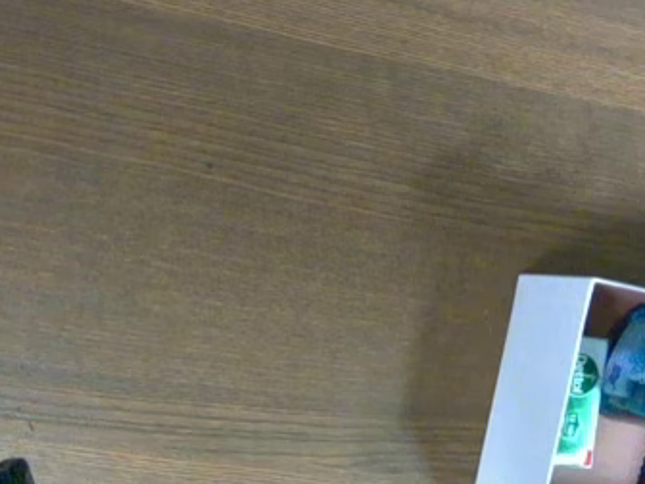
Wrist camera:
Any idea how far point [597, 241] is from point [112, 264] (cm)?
~32.8 centimetres
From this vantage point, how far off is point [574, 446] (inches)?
Depth: 15.6 inches.
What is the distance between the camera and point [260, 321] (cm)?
About 40.4 centimetres from the camera.
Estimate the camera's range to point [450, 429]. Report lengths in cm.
Its depth is about 41.4 centimetres.
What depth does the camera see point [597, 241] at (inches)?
Depth: 17.0 inches.
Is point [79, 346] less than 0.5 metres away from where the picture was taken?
Yes.
